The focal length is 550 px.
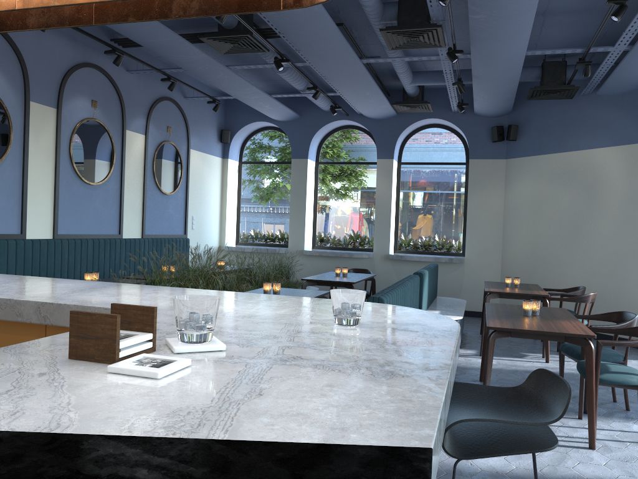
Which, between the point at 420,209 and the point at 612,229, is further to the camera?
the point at 420,209

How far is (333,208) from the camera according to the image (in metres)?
10.6

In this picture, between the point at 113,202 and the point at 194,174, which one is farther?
the point at 194,174

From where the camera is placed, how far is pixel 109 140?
7.43 meters

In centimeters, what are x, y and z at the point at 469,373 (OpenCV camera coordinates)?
(152, 135, 556)

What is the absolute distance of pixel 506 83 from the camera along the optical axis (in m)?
7.27

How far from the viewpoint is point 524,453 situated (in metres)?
1.58

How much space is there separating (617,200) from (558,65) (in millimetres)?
2000

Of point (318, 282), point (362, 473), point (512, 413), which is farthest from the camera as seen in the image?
point (318, 282)

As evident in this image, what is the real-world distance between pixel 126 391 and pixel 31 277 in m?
2.01

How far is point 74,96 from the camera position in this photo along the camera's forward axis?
6782 millimetres

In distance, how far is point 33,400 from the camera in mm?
867

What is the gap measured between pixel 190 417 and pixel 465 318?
887 centimetres

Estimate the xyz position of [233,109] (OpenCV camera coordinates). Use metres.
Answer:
(-1.65, -2.50, 10.64)

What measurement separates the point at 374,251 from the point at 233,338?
856cm

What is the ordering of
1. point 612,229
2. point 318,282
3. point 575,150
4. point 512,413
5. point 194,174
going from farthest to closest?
point 194,174 → point 575,150 → point 612,229 → point 318,282 → point 512,413

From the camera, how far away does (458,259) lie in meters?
9.26

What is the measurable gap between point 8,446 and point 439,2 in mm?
4617

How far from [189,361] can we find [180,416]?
296 mm

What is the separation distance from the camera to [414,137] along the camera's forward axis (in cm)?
1016

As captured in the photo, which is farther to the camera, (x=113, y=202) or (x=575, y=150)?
(x=575, y=150)

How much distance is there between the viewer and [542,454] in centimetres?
354

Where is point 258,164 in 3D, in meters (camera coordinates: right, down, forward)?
(-1.20, -1.49, 11.04)
